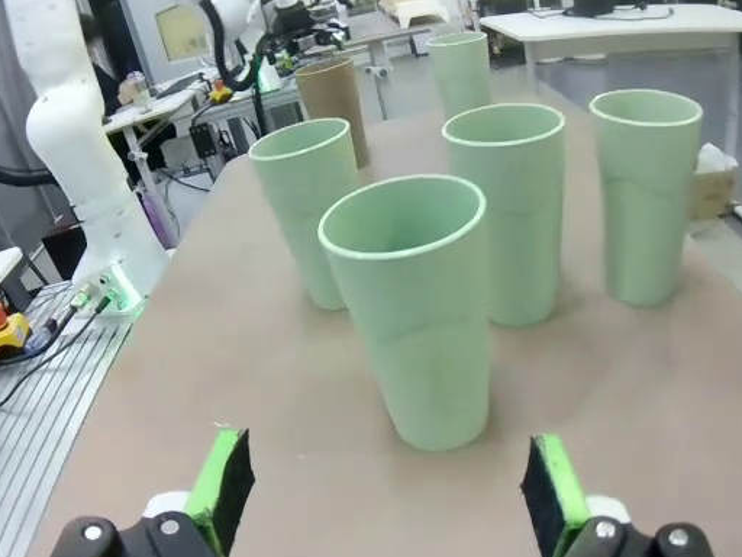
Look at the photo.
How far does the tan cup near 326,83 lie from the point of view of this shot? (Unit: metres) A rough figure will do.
About 0.69 m

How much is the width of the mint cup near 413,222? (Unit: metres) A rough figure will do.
About 0.07 m

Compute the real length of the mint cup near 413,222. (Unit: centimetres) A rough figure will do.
About 17 cm

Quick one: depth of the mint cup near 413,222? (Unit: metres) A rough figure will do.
About 0.31 m

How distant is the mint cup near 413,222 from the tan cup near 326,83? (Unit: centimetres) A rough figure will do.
About 45 cm

